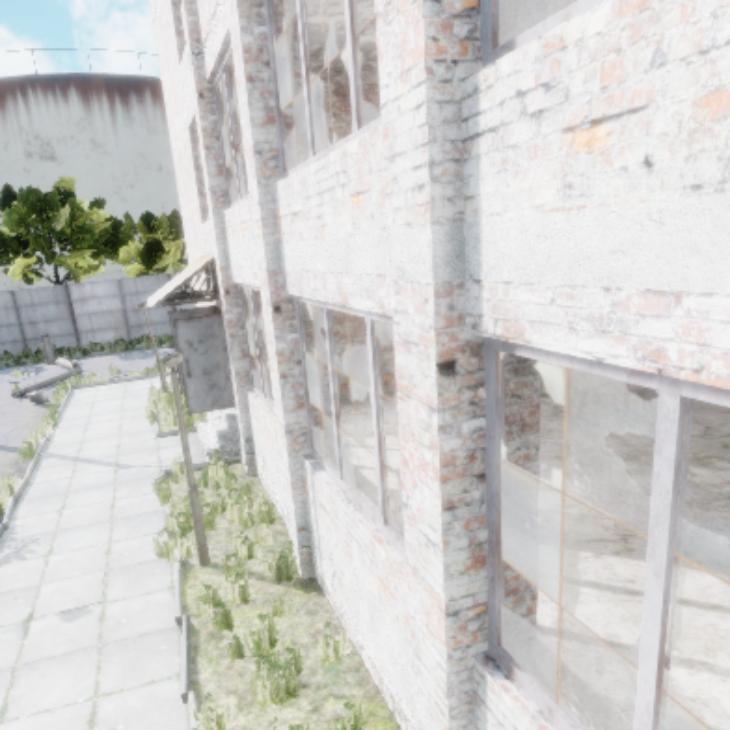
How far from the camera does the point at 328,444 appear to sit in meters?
8.21

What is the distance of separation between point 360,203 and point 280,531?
6713 mm

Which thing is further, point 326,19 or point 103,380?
point 103,380

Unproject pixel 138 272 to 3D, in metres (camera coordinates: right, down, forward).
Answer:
(-16.17, -6.37, 41.78)

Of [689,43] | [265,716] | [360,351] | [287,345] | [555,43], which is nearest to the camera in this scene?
[689,43]

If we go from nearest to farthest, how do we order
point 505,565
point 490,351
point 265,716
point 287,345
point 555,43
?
point 555,43 → point 490,351 → point 505,565 → point 265,716 → point 287,345

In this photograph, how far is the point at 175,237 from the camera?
40.6 meters

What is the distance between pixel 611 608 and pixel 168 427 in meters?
13.7

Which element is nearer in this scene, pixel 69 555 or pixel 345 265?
pixel 345 265

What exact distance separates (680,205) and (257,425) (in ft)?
32.8

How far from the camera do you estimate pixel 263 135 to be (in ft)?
23.9

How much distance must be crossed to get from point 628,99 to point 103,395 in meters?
22.0

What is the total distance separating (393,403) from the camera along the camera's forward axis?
13.0 metres

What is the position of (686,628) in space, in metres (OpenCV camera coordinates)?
(2.75, 2.30, 5.21)

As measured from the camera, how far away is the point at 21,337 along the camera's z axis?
3313cm

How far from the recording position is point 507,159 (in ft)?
9.78

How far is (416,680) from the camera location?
4481mm

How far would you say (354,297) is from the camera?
5222 mm

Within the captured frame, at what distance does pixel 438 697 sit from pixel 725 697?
2.15 metres

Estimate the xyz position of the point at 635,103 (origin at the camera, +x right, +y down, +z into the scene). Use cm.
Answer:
(92, -89, 226)

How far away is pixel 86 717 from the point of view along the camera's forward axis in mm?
5863

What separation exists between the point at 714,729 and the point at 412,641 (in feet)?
6.94
